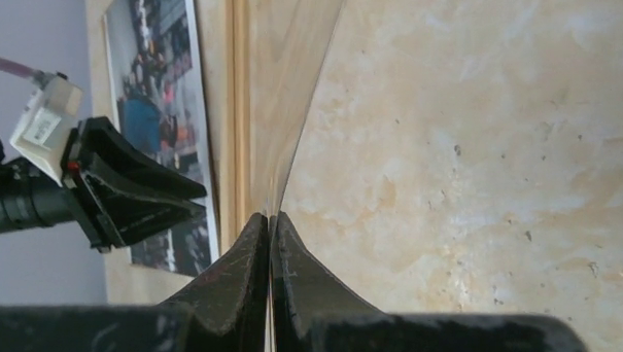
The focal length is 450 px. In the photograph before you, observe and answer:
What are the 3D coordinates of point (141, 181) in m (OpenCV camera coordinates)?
(-0.156, 0.005, 0.398)

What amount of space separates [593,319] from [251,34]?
1.047 ft

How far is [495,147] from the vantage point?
0.778 ft

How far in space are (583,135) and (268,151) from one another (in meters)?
0.246

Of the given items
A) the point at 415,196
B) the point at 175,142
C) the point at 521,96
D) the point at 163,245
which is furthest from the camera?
the point at 163,245

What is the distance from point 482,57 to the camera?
0.237m

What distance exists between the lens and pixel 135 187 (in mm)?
372

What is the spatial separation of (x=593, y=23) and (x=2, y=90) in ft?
2.834

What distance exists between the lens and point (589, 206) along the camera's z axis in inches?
8.17

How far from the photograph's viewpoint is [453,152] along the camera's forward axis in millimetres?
255

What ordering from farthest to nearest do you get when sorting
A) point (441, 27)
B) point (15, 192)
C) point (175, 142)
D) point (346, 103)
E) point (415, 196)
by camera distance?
point (175, 142) → point (15, 192) → point (346, 103) → point (415, 196) → point (441, 27)

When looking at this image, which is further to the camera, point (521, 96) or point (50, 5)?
point (50, 5)

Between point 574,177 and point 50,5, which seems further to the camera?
point 50,5

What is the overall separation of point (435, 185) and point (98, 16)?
701mm

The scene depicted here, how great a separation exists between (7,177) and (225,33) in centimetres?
22.4

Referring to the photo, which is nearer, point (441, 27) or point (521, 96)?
point (521, 96)

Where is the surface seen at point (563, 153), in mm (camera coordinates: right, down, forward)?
(117, -10, 213)

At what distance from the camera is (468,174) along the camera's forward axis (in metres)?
0.250

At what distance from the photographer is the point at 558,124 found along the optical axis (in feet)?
0.700

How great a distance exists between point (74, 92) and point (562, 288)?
33.7cm

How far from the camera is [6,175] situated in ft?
1.164

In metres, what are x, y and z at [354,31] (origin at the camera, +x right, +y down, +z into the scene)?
(0.029, -0.098, 0.302)

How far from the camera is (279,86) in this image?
14.45 inches
